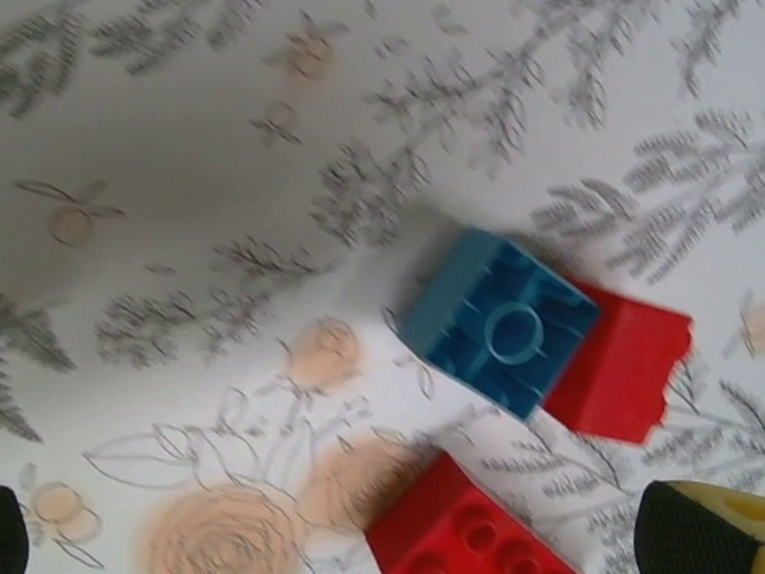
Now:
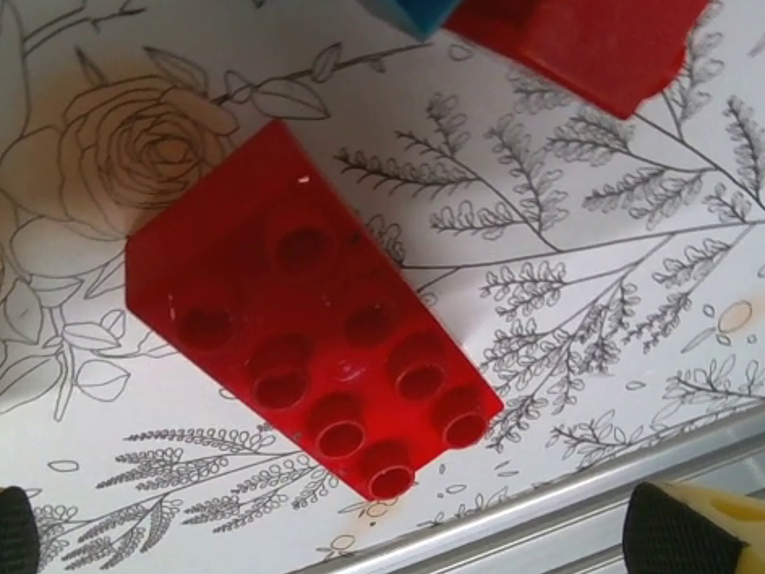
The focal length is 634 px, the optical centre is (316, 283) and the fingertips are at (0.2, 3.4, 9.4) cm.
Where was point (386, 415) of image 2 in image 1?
out of view
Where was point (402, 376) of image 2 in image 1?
out of view
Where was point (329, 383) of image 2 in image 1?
out of view
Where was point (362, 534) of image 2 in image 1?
out of view
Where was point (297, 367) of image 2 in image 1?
out of view
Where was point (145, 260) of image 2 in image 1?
[384, 547]
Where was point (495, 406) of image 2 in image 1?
out of view
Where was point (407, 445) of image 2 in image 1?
out of view
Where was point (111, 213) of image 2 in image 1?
[356, 518]
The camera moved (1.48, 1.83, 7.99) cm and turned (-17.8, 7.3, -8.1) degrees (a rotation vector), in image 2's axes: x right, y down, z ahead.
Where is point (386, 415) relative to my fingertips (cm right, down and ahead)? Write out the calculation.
In image 1: out of view, so can't triangulate
Estimated depth ≈ 10.6 cm
Right of the camera = (x - centre x) · depth / focal length = (386 - 316) · 10.6 / 634 = 1.2 cm
Down from the camera = (y - centre y) · depth / focal length = (415 - 283) · 10.6 / 634 = 2.2 cm
From the fingertips = (right, down, depth) - fingertips = (1.2, 2.2, 10.6) - (0.2, 3.4, 9.4) = (1.0, -1.2, 1.2) cm
If I closed now, would that point be between the fingertips? no
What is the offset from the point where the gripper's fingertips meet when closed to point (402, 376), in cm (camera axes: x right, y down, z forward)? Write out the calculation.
In image 1: out of view, so can't triangulate
Estimated depth ≈ 9.8 cm
Right of the camera = (x - centre x) · depth / focal length = (402 - 316) · 9.8 / 634 = 1.3 cm
Down from the camera = (y - centre y) · depth / focal length = (376 - 283) · 9.8 / 634 = 1.4 cm
From the fingertips = (right, down, depth) - fingertips = (1.3, 1.4, 9.8) - (0.2, 3.4, 9.4) = (1.1, -2.0, 0.4) cm
If I closed now, would that point be between the fingertips? maybe
